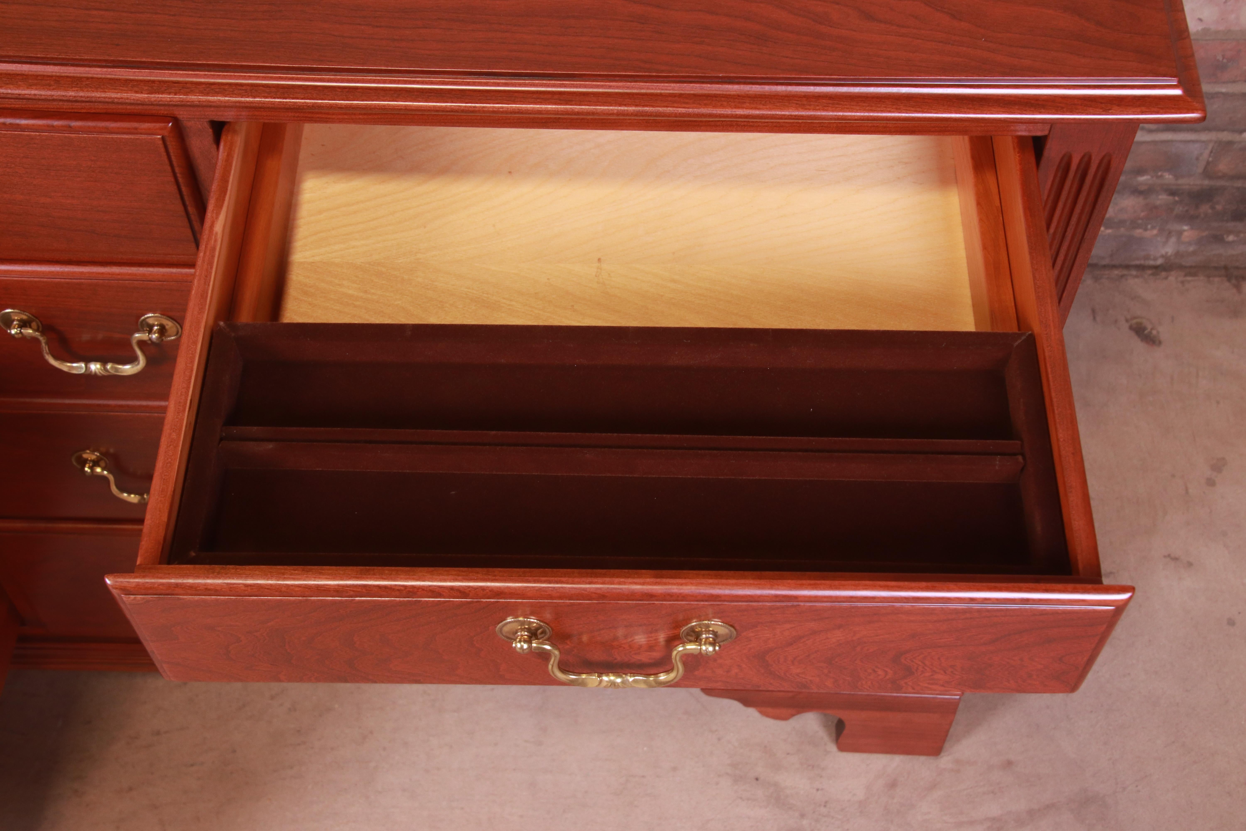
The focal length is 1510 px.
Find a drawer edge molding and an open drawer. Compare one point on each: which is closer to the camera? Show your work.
Drawer edge molding: pixel (601, 588), depth ≈ 72.7 cm
Open drawer: pixel (624, 416), depth ≈ 83.4 cm
Compare the depths: 72.7 < 83.4
Closer to the camera: drawer edge molding
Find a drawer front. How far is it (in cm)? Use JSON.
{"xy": [618, 626], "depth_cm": 75.7}
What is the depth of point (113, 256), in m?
0.89
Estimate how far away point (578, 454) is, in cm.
80.1
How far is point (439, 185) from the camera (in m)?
0.97
